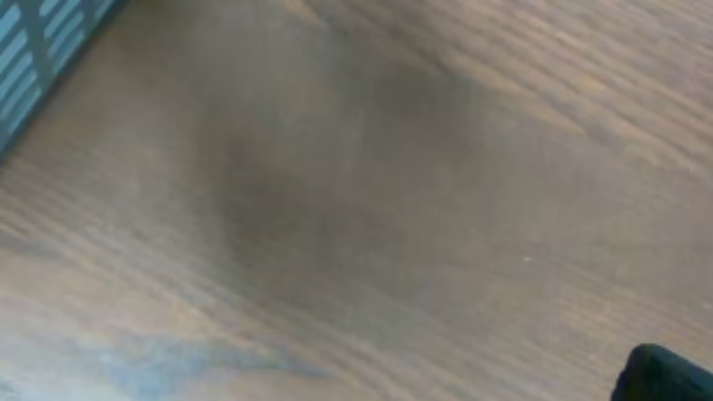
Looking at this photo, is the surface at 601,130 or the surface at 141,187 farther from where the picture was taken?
surface at 601,130
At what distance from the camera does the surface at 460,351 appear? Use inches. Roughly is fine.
16
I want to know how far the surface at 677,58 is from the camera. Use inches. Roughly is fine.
19
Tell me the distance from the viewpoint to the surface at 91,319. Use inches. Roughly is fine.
15
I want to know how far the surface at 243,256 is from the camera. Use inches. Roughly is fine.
16
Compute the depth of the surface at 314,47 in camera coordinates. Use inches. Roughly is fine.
17
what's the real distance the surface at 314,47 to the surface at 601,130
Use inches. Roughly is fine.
7
